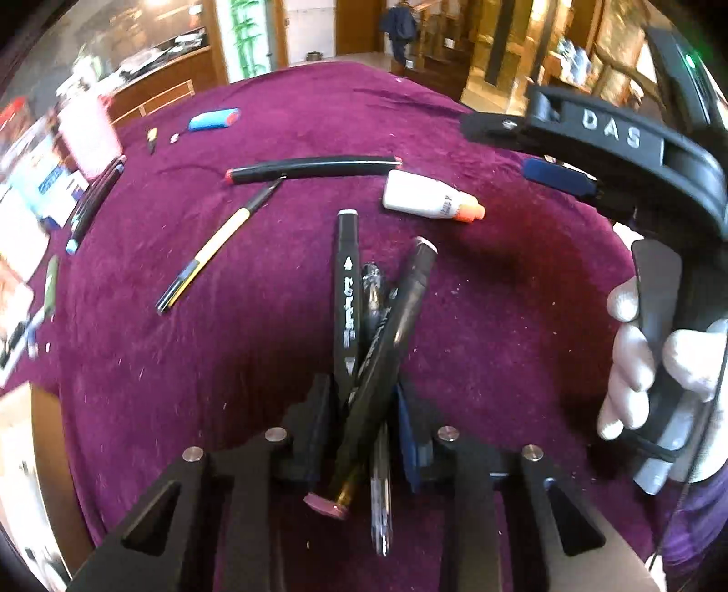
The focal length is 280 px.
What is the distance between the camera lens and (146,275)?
16.1cm

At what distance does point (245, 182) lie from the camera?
20.6cm

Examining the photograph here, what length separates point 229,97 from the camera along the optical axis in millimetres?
343

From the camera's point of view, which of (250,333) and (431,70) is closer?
(250,333)

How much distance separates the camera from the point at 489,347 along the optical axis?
0.141m

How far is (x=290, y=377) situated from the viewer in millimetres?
132

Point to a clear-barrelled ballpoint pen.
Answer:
(379, 482)

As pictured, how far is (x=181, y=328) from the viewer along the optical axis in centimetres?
14.2

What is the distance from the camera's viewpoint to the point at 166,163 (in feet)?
0.788

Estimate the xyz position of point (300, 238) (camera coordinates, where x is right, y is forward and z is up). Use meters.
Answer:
(-0.040, 0.176, 0.044)

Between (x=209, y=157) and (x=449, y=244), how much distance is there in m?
0.258

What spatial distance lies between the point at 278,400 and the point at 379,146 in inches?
9.32

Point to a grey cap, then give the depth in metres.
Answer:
(347,291), 0.140 metres

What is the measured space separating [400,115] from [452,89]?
8.414 feet

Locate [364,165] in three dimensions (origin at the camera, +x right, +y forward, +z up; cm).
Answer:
(0.2, 20.2, 11.2)

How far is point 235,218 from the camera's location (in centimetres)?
17.8

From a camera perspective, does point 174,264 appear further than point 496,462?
Yes

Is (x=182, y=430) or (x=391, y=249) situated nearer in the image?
(x=182, y=430)

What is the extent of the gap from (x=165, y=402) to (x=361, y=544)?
0.408 ft
